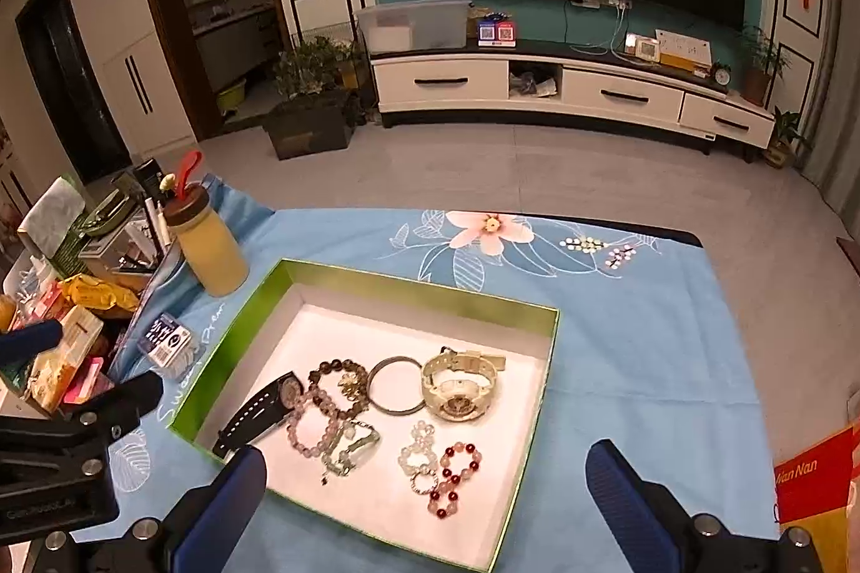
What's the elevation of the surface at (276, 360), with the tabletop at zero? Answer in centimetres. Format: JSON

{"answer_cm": 0.0}

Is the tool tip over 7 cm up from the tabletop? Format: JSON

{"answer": true}

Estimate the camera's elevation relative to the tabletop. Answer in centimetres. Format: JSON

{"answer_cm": 30.9}

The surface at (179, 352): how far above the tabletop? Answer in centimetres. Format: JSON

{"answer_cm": 2.6}

